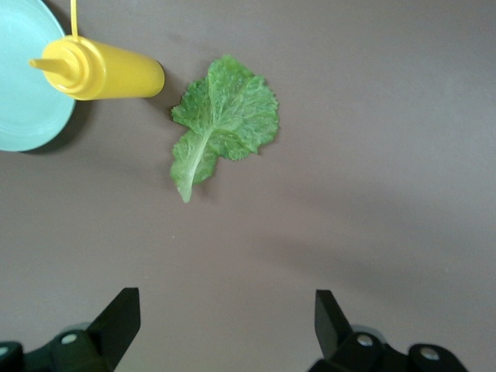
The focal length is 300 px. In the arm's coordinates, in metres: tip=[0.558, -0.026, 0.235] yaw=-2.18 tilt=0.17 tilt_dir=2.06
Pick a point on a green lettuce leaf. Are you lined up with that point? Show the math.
Green lettuce leaf: at (228, 108)
Where the gripper would land: (253, 185)
Error right in the picture ≈ -0.027 m
Error up in the picture ≈ 0.097 m
Picture right, in the arm's axes = (cos(yaw), sin(yaw)) = (cos(-2.18), sin(-2.18)) = (-0.572, -0.820)
Picture up, in the arm's axes = (-sin(yaw), cos(yaw)) = (0.820, -0.572)
Move = error right * picture right + error up * picture up = -0.027 * (-0.572, -0.820) + 0.097 * (0.820, -0.572) = (0.095, -0.033) m
New position = tip + move = (0.558, -0.026) + (0.095, -0.033) = (0.653, -0.059) m
Distance to move = sqrt(0.095^2 + (-0.033)^2) = 0.101 m
Lined up (within 0.02 m)? 0.101 >= 0.02, so no
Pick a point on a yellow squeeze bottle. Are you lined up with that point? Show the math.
Yellow squeeze bottle: at (87, 69)
Where the gripper would land: (253, 185)
Error right in the picture ≈ -0.116 m
Error up in the picture ≈ 0.129 m
Picture right, in the arm's axes = (cos(yaw), sin(yaw)) = (cos(-2.18), sin(-2.18)) = (-0.572, -0.820)
Picture up, in the arm's axes = (-sin(yaw), cos(yaw)) = (0.820, -0.572)
Move = error right * picture right + error up * picture up = -0.116 * (-0.572, -0.820) + 0.129 * (0.820, -0.572) = (0.172, 0.021) m
New position = tip + move = (0.558, -0.026) + (0.172, 0.021) = (0.730, -0.005) m
Distance to move = sqrt(0.172^2 + 0.021^2) = 0.173 m
Lined up (within 0.02 m)? 0.173 >= 0.02, so no
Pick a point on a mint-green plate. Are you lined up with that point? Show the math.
Mint-green plate: at (35, 110)
Where the gripper would land: (253, 185)
Error right in the picture ≈ -0.279 m
Error up in the picture ≈ 0.099 m
Picture right, in the arm's axes = (cos(yaw), sin(yaw)) = (cos(-2.18), sin(-2.18)) = (-0.572, -0.820)
Picture up, in the arm's axes = (-sin(yaw), cos(yaw)) = (0.820, -0.572)
Move = error right * picture right + error up * picture up = -0.279 * (-0.572, -0.820) + 0.099 * (0.820, -0.572) = (0.241, 0.172) m
New position = tip + move = (0.558, -0.026) + (0.241, 0.172) = (0.799, 0.146) m
Distance to move = sqrt(0.241^2 + 0.172^2) = 0.296 m
Lined up (within 0.02 m)? 0.296 >= 0.02, so no
